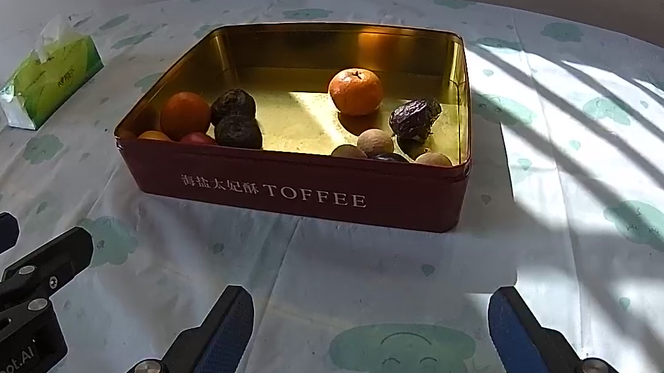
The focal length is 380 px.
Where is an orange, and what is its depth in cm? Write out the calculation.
Location: (353, 90)
Edges: (333, 103), (380, 80)
Size in the image = √((380 - 333)² + (103 - 80)²) = 52 px
Physical size ≈ 3.9 cm
Distance from the camera = focal length × physical size / size in the image = 380 × 3.9 / 52 = 28.5 cm
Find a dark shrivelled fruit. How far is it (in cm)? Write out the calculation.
Location: (411, 121)
Edges: (402, 139), (424, 98)
Size in the image = √((424 - 402)² + (139 - 98)²) = 47 px
Physical size ≈ 3.3 cm
Distance from the camera = focal length × physical size / size in the image = 380 × 3.3 / 47 = 26.7 cm
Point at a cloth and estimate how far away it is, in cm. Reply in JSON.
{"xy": [636, 196], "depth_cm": 23.9}
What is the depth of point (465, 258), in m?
0.210
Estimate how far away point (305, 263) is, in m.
0.209
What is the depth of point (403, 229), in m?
0.225
